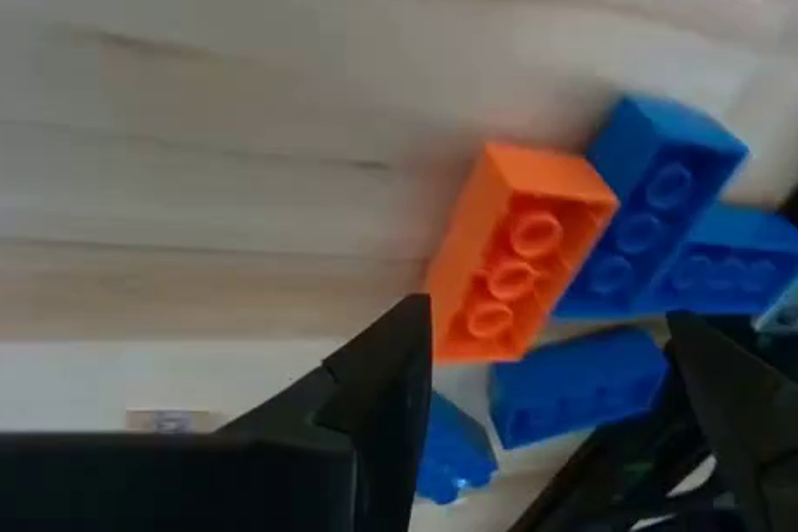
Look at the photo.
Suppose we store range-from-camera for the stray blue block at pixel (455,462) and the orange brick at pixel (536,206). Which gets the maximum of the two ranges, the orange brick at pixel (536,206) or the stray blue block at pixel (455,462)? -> the stray blue block
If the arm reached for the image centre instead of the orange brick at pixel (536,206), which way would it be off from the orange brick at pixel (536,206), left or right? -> left
